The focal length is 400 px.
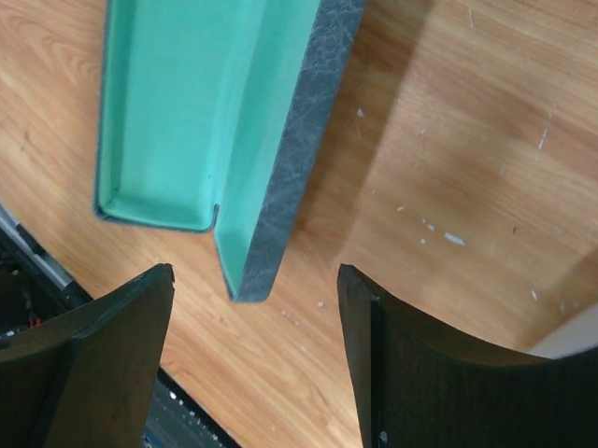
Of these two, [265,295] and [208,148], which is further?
[208,148]

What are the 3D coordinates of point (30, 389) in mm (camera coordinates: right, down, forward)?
(-41, 26, 59)

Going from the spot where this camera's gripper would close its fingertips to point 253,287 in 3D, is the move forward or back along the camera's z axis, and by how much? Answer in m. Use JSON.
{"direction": "forward", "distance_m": 0.027}

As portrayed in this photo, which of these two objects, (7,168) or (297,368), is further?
(7,168)

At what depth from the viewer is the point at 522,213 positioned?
0.550ft

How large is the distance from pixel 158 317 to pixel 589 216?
16.1cm

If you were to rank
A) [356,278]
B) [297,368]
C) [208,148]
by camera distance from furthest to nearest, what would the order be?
[297,368], [208,148], [356,278]

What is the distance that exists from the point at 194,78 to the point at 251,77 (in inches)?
1.17

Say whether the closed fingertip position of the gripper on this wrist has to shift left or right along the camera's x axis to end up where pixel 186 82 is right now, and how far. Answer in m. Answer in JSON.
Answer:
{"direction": "left", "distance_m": 0.039}

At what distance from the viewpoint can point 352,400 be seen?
229 mm

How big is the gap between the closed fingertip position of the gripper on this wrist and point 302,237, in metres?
0.072

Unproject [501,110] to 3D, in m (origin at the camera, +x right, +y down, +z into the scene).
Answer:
(0.079, -0.044, 0.162)

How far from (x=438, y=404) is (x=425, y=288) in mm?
136

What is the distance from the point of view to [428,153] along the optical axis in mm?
178

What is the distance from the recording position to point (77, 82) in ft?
0.877

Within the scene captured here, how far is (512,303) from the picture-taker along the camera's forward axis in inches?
7.03

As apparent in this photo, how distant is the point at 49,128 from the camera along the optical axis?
0.294 metres

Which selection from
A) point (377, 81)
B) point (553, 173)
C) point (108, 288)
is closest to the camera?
point (553, 173)

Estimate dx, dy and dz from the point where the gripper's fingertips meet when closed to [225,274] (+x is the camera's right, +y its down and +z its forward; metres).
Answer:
(-0.019, 0.006, 0.045)

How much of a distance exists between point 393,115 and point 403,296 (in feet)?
0.283

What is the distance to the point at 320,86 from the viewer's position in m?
0.140

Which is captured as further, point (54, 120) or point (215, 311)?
point (54, 120)

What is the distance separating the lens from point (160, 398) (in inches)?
12.33

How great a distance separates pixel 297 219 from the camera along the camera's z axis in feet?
0.708

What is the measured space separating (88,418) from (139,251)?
0.709 ft

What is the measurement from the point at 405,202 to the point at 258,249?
0.238 feet

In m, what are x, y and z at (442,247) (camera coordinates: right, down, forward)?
(0.064, 0.011, 0.186)
